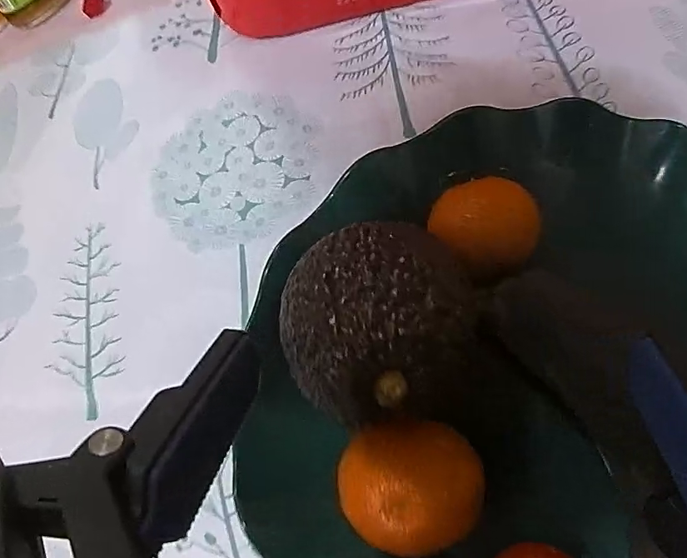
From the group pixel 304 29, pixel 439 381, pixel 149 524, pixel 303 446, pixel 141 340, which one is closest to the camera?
pixel 149 524

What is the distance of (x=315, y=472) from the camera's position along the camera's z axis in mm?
169

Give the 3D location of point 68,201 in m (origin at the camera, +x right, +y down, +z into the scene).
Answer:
(-0.151, -0.035, 0.248)

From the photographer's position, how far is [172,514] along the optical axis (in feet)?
0.255

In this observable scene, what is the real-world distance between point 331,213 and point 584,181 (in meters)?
0.101

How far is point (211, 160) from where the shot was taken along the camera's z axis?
0.782 feet

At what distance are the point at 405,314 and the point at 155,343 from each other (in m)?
0.128

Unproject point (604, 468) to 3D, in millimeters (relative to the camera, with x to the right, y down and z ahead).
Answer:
(89, 71, 157)

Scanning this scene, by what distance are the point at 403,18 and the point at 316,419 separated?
206mm

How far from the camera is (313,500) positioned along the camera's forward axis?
0.540ft

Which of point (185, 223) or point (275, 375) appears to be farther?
point (185, 223)

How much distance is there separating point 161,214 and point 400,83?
132 mm

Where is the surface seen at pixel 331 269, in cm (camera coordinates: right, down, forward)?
(-0.3, -0.3, 14.1)

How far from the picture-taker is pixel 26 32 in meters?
0.321

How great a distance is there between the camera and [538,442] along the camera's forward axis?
0.166 metres

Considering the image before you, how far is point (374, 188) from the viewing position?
19.0cm

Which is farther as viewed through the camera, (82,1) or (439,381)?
(82,1)

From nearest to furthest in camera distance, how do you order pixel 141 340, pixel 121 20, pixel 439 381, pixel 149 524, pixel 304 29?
pixel 149 524 → pixel 439 381 → pixel 141 340 → pixel 304 29 → pixel 121 20

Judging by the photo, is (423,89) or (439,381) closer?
(439,381)

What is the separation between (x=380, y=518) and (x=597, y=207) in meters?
0.142

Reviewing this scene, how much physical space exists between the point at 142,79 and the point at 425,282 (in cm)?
22.3

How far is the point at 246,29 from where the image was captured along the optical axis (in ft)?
0.830

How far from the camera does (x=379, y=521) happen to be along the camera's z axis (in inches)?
5.47
